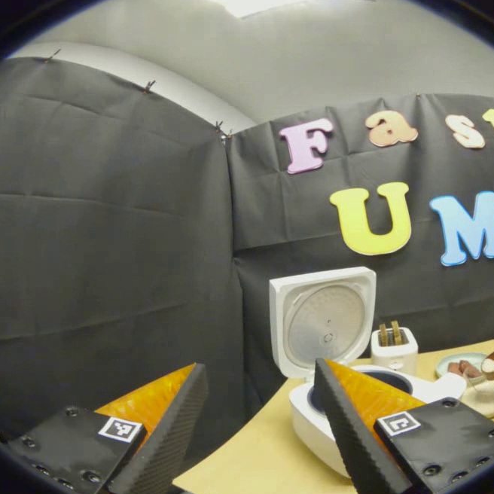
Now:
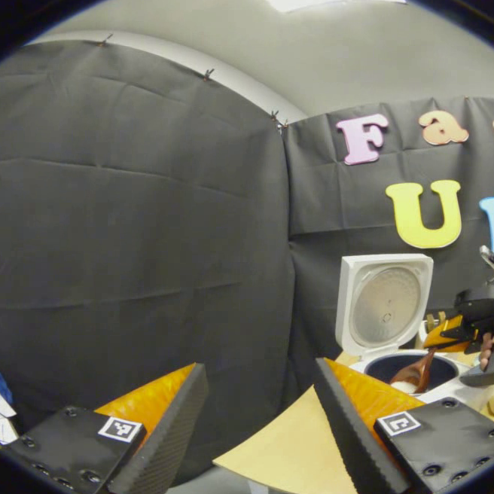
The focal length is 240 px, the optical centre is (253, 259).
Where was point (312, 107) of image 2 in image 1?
[261, 114]
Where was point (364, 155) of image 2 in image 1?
[307, 162]
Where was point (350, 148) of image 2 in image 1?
[293, 156]
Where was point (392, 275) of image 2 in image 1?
[329, 294]
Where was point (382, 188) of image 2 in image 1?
[326, 196]
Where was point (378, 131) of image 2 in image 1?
[322, 136]
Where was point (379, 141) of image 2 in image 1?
[323, 146]
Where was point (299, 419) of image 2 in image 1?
[251, 442]
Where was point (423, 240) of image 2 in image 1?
[371, 247]
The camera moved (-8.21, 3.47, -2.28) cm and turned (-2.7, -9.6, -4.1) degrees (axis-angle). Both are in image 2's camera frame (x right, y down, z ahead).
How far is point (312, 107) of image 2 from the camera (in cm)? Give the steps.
Same point in image 1: (261, 114)
Lens distortion: too large to triangulate
Depth by eye ≈ 262.7 cm
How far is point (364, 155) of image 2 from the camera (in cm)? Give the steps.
Same point in image 1: (307, 162)
Lens distortion: too large to triangulate
Depth by eye ≈ 107.0 cm
